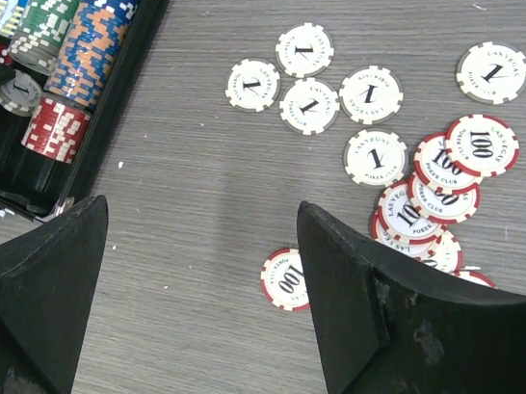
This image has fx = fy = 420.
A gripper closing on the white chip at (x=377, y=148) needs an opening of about 4 cm.
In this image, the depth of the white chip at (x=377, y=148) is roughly 27 cm.
